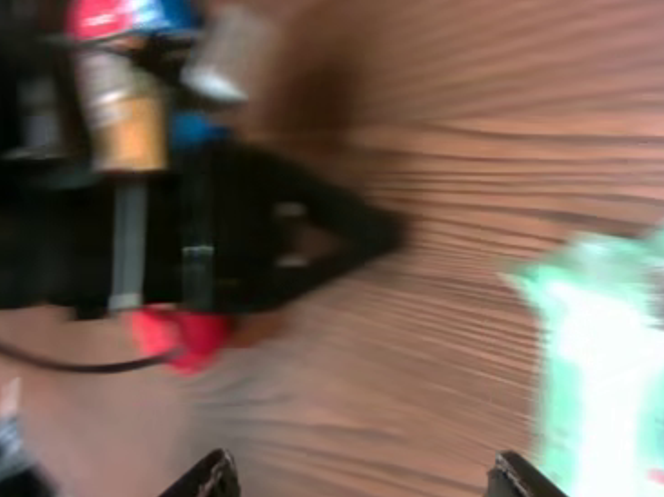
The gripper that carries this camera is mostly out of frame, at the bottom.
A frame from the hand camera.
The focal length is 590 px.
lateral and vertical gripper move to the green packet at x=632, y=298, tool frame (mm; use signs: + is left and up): (-96, -25)
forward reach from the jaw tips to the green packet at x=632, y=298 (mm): 113
